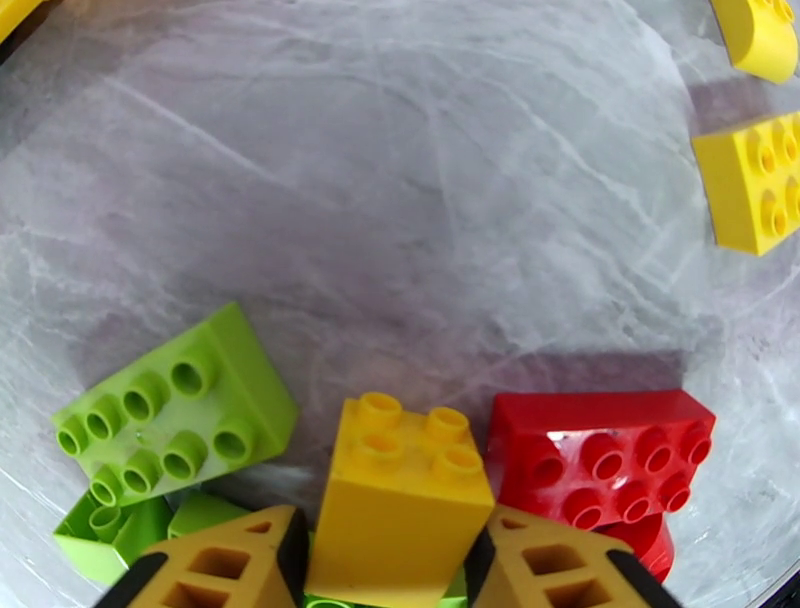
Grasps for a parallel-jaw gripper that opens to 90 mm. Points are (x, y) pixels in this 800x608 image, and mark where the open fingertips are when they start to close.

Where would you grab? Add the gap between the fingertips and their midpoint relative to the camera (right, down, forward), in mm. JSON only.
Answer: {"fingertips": [[117, 318], [239, 484]], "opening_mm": 54, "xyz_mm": [-53, 24, 94]}

